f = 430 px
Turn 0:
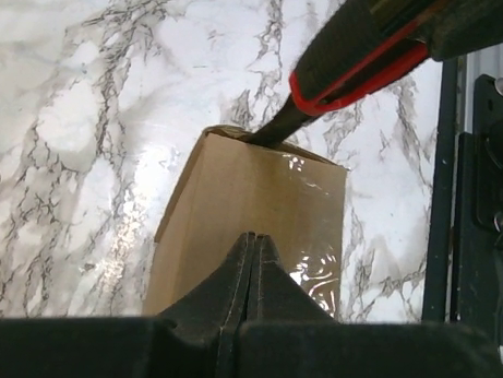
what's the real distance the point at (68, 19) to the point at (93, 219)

0.184 m

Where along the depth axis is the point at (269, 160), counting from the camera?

0.165 m

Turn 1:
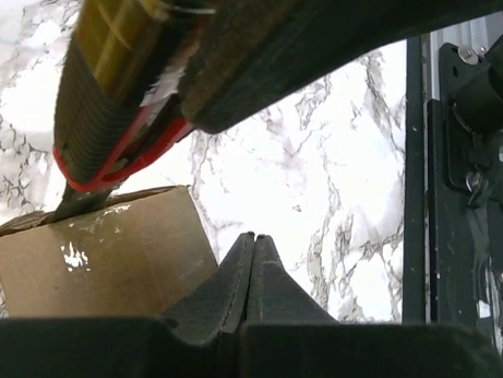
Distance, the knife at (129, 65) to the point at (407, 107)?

0.454 m

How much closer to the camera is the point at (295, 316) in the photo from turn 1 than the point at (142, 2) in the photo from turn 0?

0.330 m

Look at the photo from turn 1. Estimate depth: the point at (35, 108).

0.336 m

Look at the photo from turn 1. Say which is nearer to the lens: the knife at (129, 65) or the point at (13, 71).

The knife at (129, 65)

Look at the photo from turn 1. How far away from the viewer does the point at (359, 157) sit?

0.412 m

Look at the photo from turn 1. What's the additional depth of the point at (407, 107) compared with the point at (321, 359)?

0.434 m

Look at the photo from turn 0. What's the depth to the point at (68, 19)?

0.380 m

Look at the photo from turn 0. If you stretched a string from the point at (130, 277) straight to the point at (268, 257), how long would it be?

0.223 m

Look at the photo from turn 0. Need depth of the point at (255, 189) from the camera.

0.160 m

